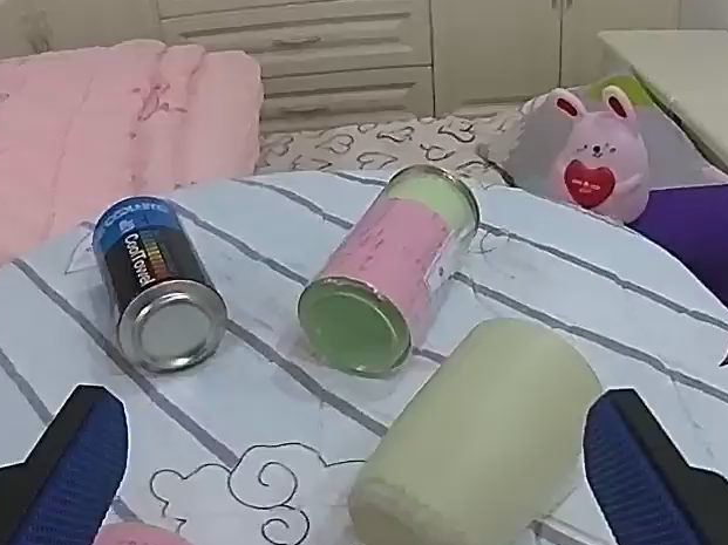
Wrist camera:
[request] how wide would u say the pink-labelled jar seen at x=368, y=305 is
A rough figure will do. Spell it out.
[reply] Six centimetres
